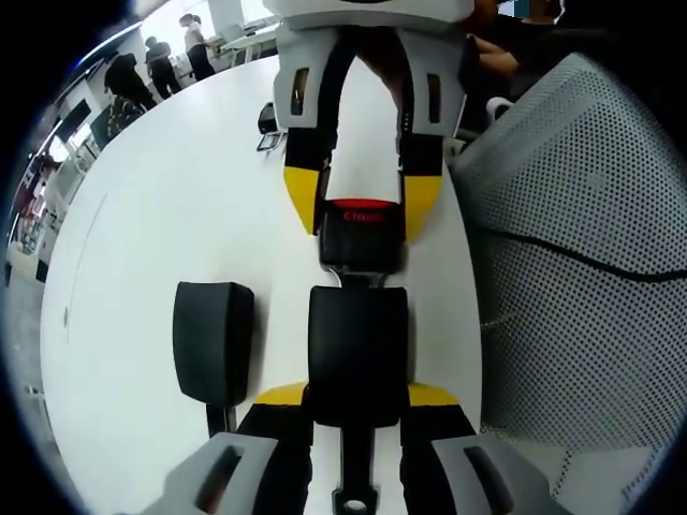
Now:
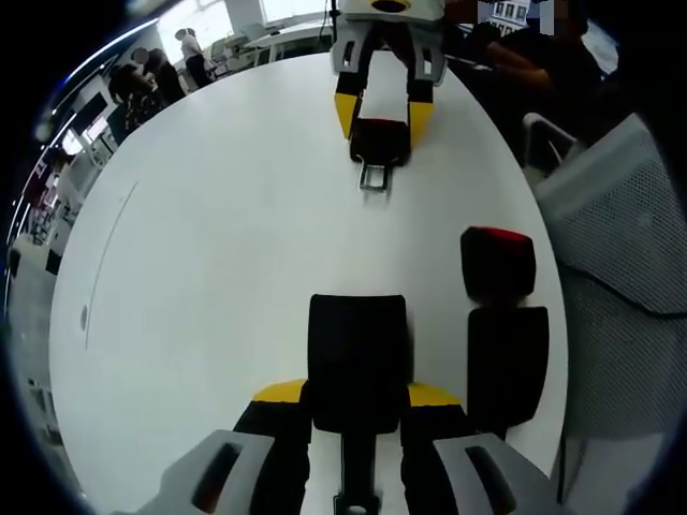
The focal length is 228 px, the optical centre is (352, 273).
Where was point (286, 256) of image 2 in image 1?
[185, 250]
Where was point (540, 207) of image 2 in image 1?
[461, 180]
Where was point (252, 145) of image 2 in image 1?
[184, 154]
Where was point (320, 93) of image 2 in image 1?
[251, 97]
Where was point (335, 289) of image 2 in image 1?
[212, 275]
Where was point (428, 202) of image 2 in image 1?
hidden
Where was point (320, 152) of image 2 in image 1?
[228, 155]
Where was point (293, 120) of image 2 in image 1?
[219, 127]
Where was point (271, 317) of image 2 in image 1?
[171, 300]
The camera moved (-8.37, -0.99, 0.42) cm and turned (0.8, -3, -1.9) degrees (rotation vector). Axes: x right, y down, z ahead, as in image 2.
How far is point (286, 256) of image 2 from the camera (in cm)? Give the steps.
Same point in image 1: (185, 250)
Lens distortion: too large to triangulate
Depth: about 15.5 cm
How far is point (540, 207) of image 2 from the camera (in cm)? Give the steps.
Same point in image 1: (461, 180)
Lens distortion: too large to triangulate
Depth: about 16.9 cm
